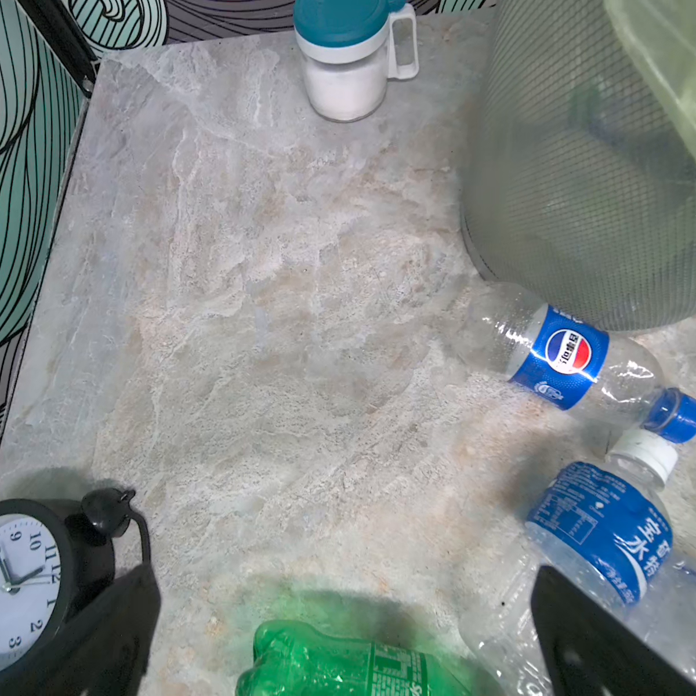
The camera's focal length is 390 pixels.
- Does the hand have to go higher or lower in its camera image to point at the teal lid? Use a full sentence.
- To aim directly at the teal lid, the end effector must shift, in its own camera frame, up.
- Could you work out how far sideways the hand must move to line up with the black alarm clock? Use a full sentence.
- Seen from the wrist camera, the black alarm clock is offset from the fingertips by 21.2 centimeters to the left.
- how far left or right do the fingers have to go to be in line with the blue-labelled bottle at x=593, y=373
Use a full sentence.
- With respect to the gripper tips, the lateral displacement of the blue-labelled bottle at x=593, y=373 is 15.9 centimeters to the right.
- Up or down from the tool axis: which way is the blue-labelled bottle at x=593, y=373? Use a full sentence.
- In gripper coordinates, the vertical direction toward the blue-labelled bottle at x=593, y=373 is down.
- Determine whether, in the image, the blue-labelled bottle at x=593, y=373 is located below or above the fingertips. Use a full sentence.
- The blue-labelled bottle at x=593, y=373 appears above the fingertips in the image.
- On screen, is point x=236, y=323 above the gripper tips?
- Yes.
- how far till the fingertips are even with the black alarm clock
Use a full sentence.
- Looking down the gripper's axis, the fingertips are behind the black alarm clock by 11.8 centimeters.
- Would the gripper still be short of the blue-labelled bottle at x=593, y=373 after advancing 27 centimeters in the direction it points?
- no
